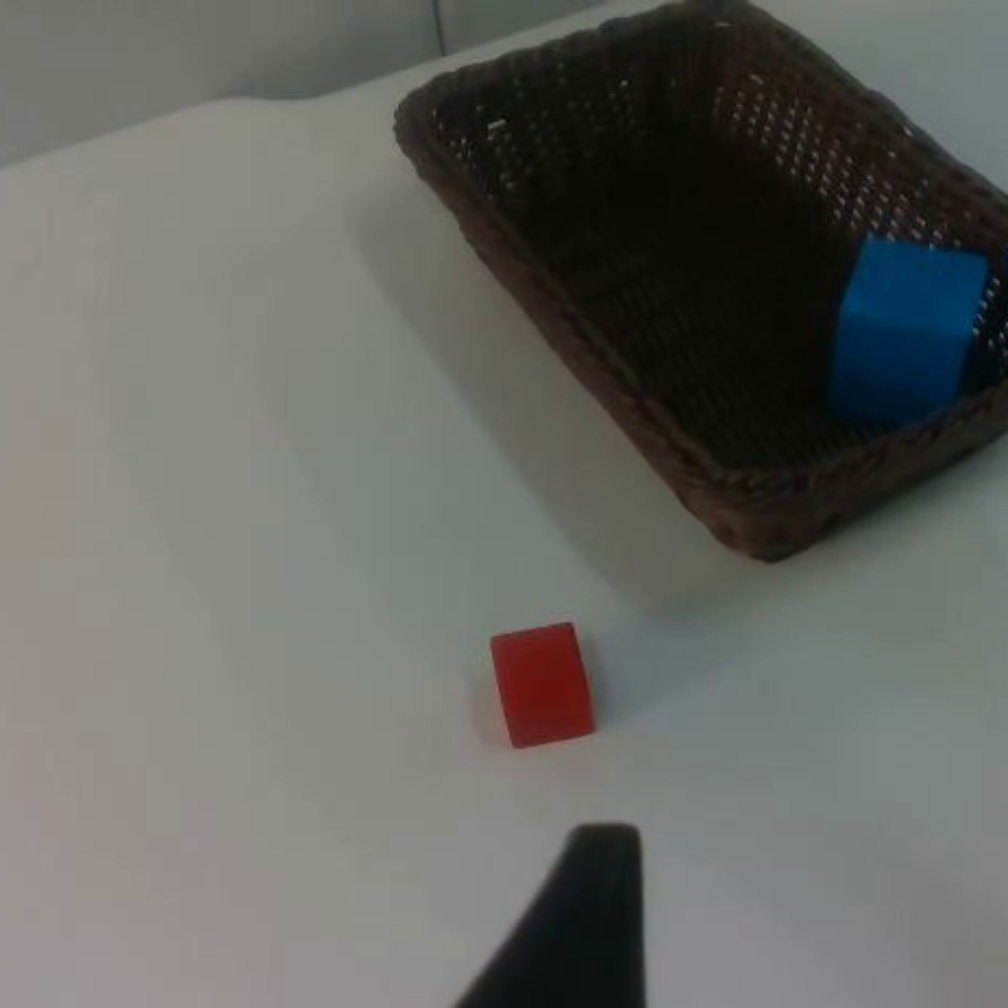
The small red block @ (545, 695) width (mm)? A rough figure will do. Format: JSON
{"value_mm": 28}
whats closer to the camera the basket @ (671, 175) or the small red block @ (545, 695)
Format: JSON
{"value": "small red block"}
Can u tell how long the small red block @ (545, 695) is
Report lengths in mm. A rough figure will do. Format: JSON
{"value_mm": 39}
